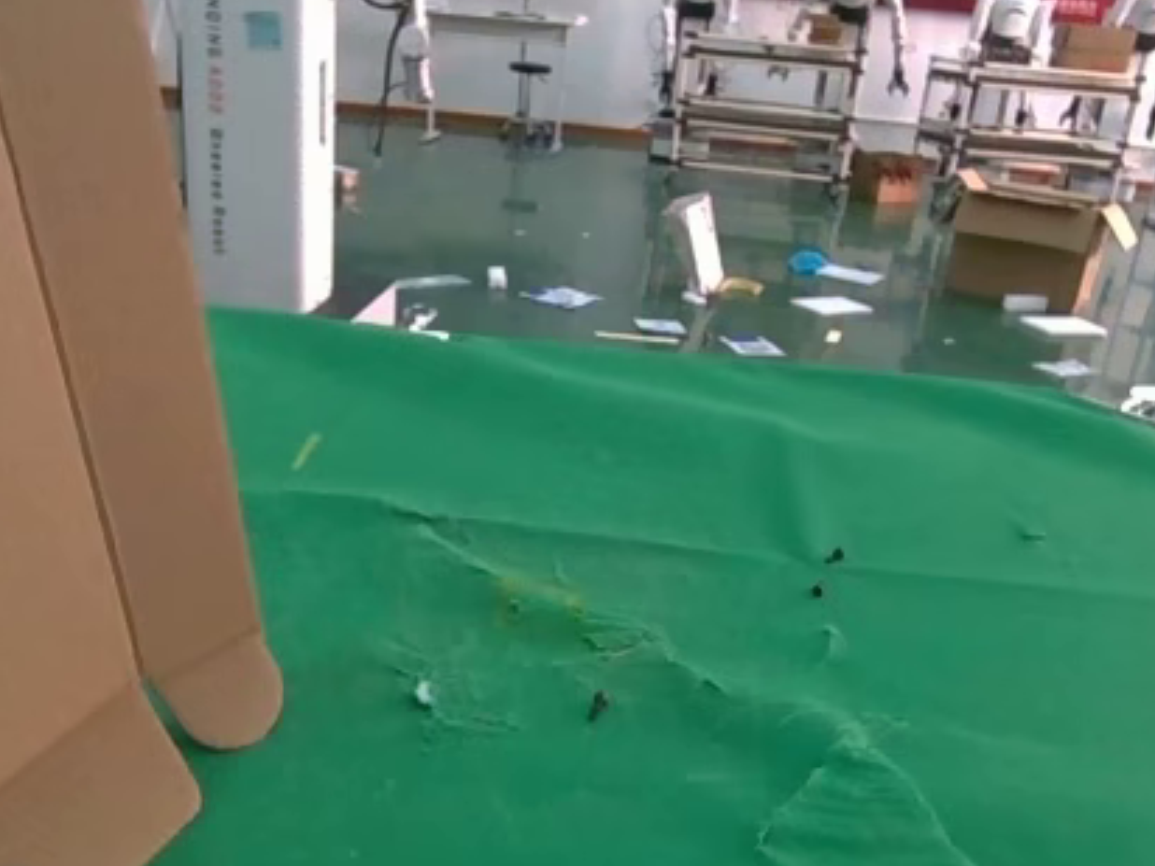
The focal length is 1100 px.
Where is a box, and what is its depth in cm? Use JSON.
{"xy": [1021, 242], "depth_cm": 434.9}
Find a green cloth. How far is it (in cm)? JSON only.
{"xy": [1072, 696], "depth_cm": 44.2}
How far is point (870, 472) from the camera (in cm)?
63.1
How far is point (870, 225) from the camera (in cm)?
549.8
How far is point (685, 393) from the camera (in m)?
0.74
